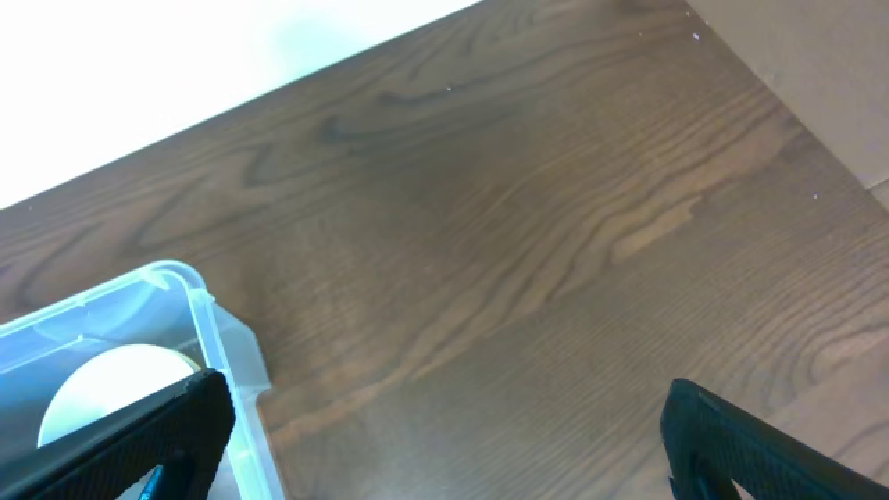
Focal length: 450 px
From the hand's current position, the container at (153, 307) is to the left.
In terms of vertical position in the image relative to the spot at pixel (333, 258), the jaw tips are further down.
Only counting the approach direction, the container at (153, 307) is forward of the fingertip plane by 203 millimeters.
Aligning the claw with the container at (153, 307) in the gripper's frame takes 209 millimeters to the left and 102 millimeters down.
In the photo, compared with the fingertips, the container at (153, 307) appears higher.
